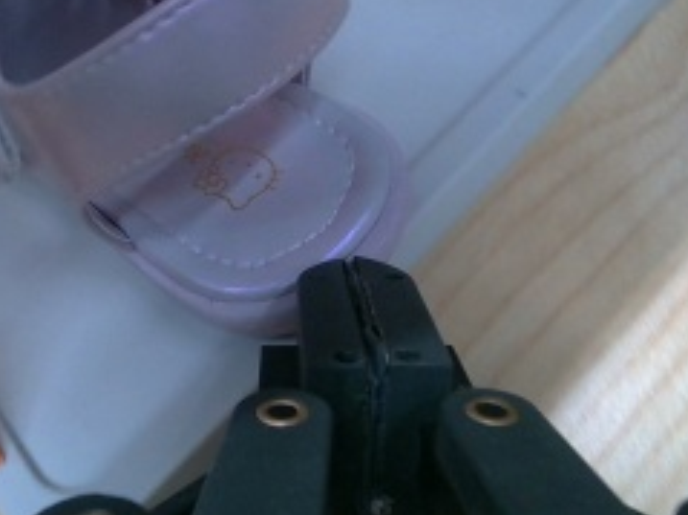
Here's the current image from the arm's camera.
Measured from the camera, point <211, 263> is 10.6 centimetres away.
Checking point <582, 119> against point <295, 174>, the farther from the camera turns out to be point <582, 119>.
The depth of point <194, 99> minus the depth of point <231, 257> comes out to -2.1 centimetres.
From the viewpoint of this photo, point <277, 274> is 10.2 centimetres away.
